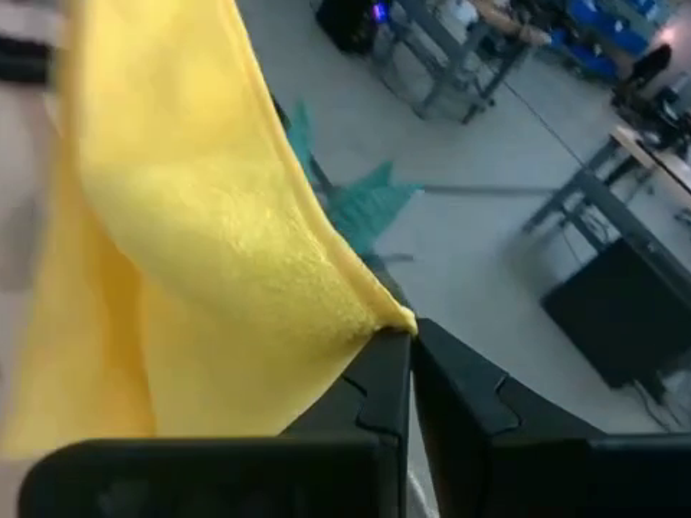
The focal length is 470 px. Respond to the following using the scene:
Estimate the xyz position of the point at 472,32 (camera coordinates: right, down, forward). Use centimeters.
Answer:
(88.2, -156.5, 316.5)

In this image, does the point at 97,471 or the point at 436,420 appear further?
the point at 436,420

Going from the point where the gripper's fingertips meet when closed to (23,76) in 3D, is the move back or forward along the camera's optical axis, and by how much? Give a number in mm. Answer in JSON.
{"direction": "forward", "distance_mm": 475}

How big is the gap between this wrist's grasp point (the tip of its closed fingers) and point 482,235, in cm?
275.4

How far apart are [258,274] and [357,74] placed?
11.692 ft

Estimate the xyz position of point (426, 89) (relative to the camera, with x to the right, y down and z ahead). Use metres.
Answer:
(0.634, -1.308, 3.585)

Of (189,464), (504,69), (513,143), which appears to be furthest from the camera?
(513,143)

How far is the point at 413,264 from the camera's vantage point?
2245 millimetres

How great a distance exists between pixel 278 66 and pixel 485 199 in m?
1.560

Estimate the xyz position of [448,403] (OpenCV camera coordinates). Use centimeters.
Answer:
(1.6, 2.2, 7.2)

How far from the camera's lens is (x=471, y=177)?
316.5cm

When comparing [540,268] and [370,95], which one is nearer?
[540,268]

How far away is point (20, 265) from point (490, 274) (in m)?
2.328

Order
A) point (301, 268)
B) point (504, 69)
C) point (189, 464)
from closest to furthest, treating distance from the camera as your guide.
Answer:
point (189, 464) < point (301, 268) < point (504, 69)

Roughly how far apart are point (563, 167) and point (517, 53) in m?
1.320

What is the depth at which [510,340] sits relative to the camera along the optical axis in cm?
220.4

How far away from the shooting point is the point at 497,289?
7.962 ft

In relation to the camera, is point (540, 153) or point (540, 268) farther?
point (540, 153)

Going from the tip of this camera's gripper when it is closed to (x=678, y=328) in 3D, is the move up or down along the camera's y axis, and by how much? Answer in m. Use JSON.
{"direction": "down", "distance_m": 0.304}

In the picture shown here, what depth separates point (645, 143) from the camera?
253.7cm

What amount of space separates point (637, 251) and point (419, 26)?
2243mm

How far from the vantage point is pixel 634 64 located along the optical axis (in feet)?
16.032

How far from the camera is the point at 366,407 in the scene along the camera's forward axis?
6.4 centimetres

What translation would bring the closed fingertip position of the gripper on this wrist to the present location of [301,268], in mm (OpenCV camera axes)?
(-29, -16, 10)

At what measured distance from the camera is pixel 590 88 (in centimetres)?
558.4

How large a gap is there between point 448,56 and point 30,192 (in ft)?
10.839

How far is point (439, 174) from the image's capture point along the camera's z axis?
297.8 centimetres
